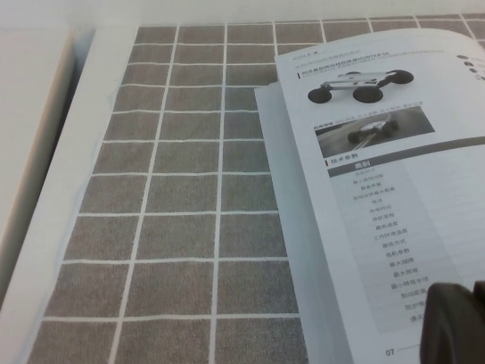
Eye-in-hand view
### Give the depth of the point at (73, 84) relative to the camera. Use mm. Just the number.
538

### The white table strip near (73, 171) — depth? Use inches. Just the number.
15.4

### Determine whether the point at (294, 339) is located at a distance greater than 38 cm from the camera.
no

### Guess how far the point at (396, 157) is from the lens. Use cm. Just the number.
33.0

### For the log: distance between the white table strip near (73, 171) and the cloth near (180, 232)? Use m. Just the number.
0.104

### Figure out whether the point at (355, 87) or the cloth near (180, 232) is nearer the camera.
cloth near (180, 232)

